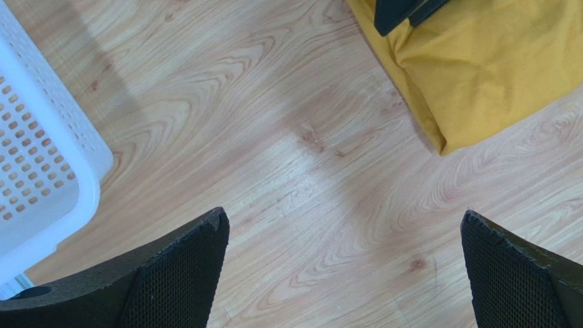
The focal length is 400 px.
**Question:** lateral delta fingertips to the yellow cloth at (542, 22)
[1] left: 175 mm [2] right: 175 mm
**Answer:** 2

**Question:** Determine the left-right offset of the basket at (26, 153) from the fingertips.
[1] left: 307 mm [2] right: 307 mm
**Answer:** 1

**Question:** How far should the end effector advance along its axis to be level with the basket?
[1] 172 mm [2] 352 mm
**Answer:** 1

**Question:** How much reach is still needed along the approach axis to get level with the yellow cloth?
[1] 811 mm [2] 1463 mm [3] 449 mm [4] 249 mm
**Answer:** 4

